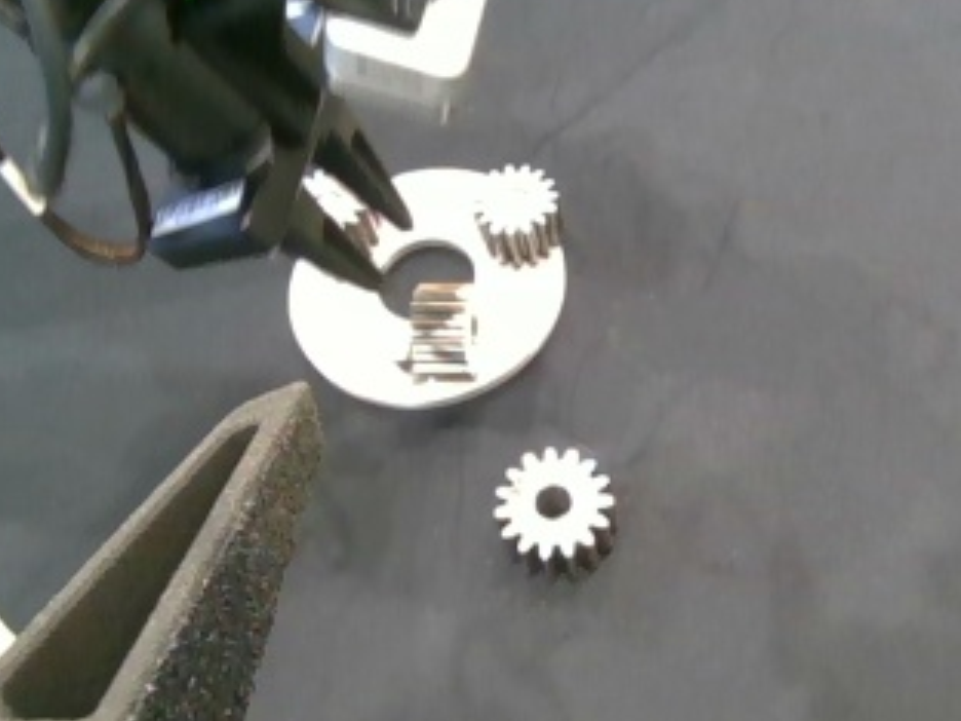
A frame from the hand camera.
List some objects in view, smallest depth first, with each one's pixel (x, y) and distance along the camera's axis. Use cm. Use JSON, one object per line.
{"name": "metal gear", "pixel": [555, 509], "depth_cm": 44.5}
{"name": "metal gear", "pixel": [328, 192], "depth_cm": 47.0}
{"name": "metal gear", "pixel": [519, 211], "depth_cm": 47.2}
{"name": "metal gear", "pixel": [441, 318], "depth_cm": 48.3}
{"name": "white round plate", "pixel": [346, 331], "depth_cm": 48.6}

